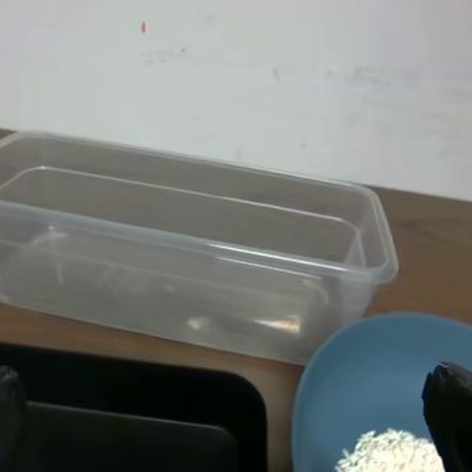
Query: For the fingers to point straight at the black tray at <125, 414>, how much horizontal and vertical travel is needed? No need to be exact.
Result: left by 63 mm; down by 143 mm
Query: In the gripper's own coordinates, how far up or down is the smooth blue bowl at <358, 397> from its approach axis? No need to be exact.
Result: down by 130 mm
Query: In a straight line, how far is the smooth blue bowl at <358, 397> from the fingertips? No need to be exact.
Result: 194 mm
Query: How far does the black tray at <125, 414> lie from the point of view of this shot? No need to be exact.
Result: 264 mm
